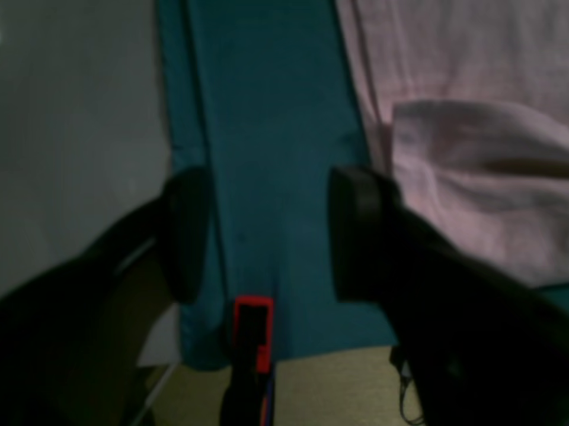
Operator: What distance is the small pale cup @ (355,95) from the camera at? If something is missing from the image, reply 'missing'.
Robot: missing
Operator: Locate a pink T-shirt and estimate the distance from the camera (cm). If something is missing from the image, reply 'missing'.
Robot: (516,177), 21.4 centimetres
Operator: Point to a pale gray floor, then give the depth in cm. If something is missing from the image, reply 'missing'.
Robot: (41,177), 27.2 centimetres
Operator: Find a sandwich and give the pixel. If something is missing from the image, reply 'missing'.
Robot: missing
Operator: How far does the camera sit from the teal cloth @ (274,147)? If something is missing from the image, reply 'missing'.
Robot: 24.4 centimetres
